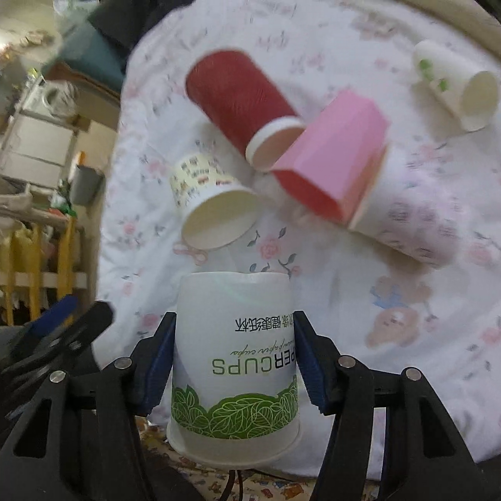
- Is the small cup at x=217, y=209 narrow enough for gripper fingers that max out at 10 centimetres? Answer yes or no.
- yes
- The small cup at x=217, y=209 stays put; to reach it, must the paper cup at x=234, y=383 move farther from the camera or closer to it?
- farther
- What 3D move in camera directions (left/right, up/down, forward/back) takes the small cup at x=217, y=209 to the position of the green motif at x=249, y=414? Use cm.
- 1.9 centimetres right; 9.8 centimetres down; 10.8 centimetres back
- To get to the paper cup at x=234, y=383, what vertical direction in the photo does the small cup at x=217, y=209 need to move in?
- down
